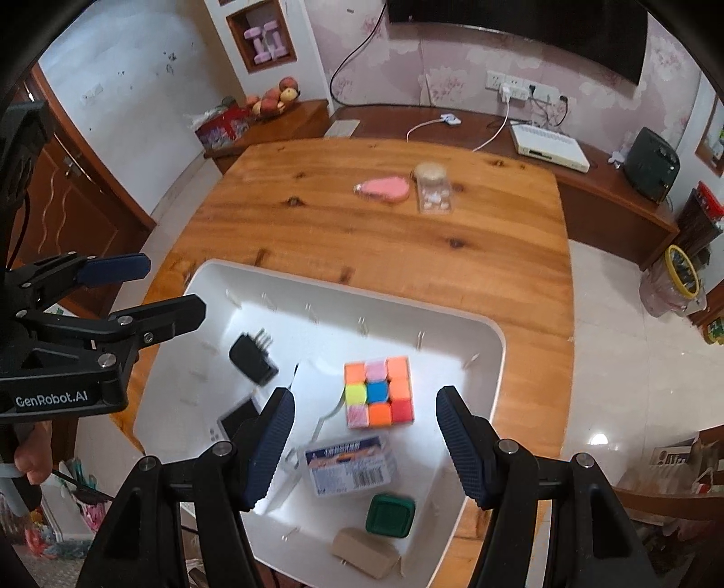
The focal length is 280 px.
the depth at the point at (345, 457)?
The camera is 215 millimetres from the point at (345, 457).
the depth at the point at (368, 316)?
The camera is 252 millimetres from the point at (368, 316).
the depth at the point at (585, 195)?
The camera is 745 millimetres from the point at (585, 195).
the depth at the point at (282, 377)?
The camera is 285 millimetres from the point at (282, 377).
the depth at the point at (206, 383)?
The camera is 294 millimetres from the point at (206, 383).
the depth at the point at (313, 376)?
The camera is 274 millimetres from the point at (313, 376).
